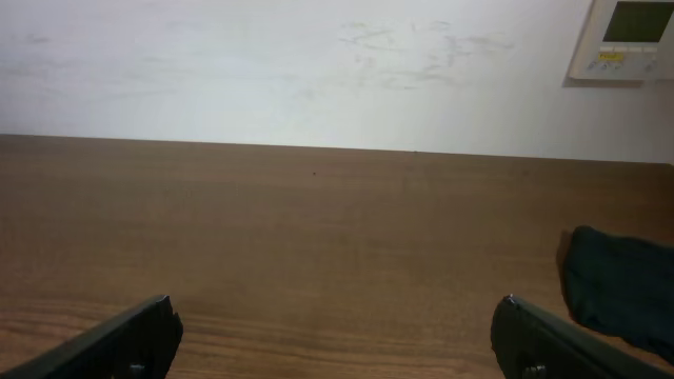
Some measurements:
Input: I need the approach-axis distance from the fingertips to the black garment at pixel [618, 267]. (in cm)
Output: 21.3 cm
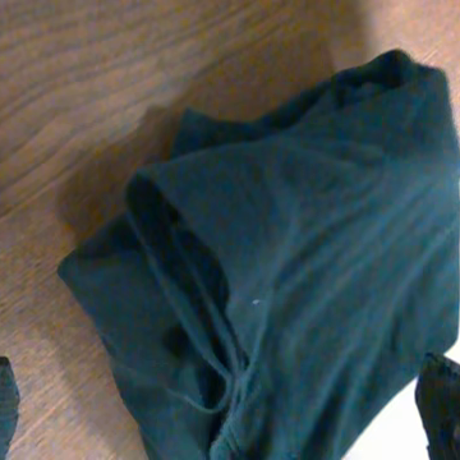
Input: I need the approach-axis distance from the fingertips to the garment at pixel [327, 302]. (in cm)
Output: 6.8 cm
